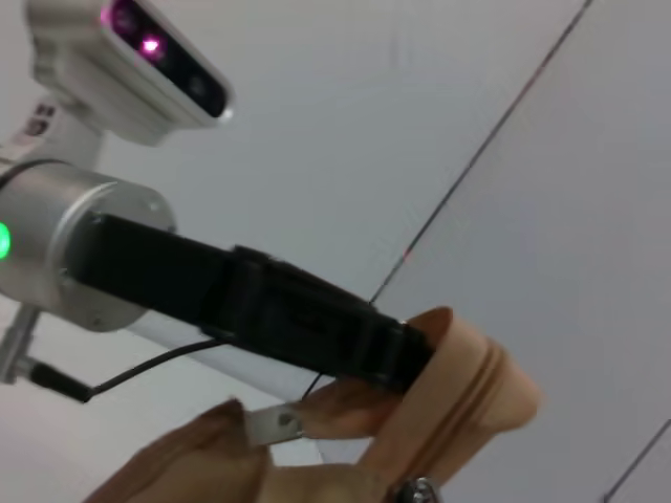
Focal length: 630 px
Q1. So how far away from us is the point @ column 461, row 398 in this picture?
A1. about 7.4 inches

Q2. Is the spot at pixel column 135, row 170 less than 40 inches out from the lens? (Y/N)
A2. Y

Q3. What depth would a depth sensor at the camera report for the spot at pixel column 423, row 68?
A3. about 28.9 inches

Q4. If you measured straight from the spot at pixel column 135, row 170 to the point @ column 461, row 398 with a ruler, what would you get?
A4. about 23.0 inches

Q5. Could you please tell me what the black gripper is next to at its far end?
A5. The far end of the black gripper is next to a tan, strap-like item.

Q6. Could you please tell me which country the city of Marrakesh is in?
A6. Morocco

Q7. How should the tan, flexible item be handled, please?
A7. Grip it gently but firmly, and move it slowly so that it doesn't slip or snag.

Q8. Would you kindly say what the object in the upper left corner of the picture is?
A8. It is a white camera or sensor module with a dark front and a glowing pinkish light.

